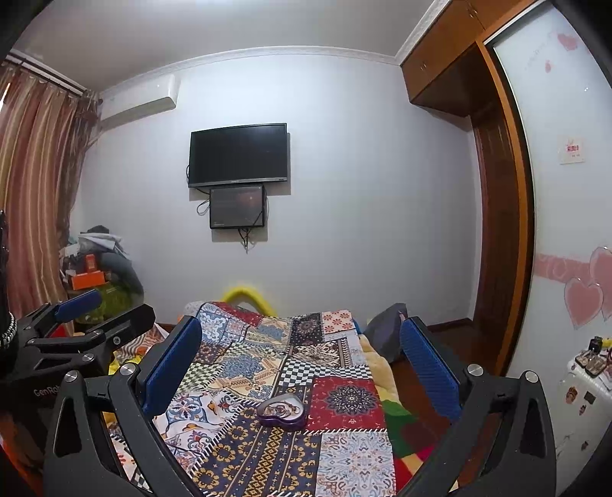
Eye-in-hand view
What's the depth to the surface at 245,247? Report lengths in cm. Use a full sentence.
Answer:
The surface at 245,247 lies at roughly 166 cm from the camera.
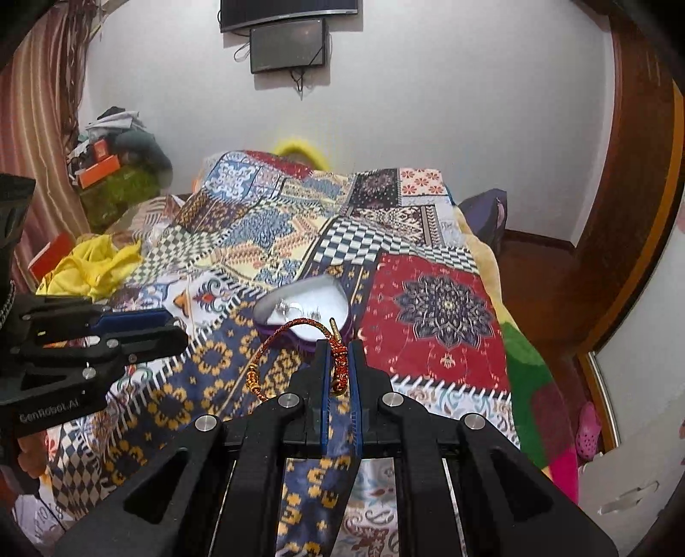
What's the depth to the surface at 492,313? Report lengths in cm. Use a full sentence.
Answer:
The surface at 492,313 lies at roughly 27 cm from the camera.
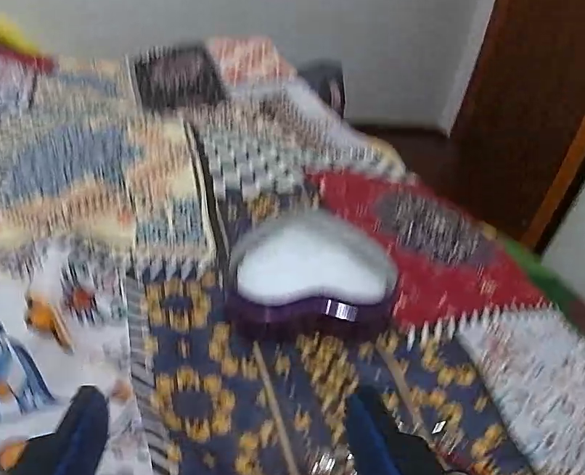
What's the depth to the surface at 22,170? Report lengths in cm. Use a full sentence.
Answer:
The surface at 22,170 lies at roughly 32 cm from the camera.
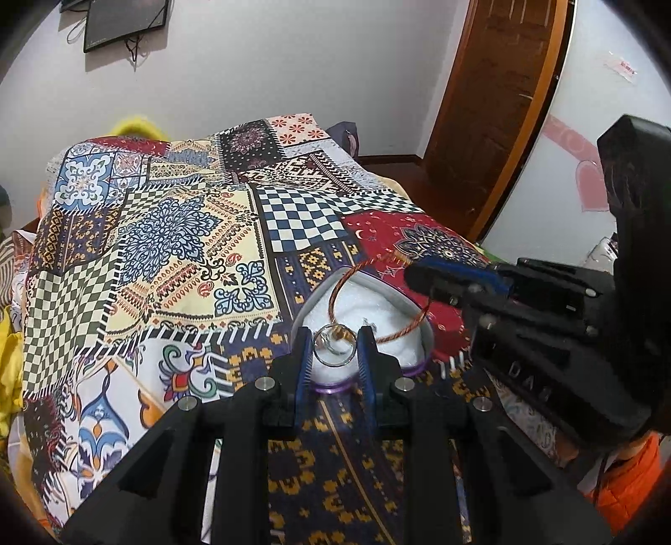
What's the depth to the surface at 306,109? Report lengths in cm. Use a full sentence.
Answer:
The surface at 306,109 lies at roughly 126 cm from the camera.
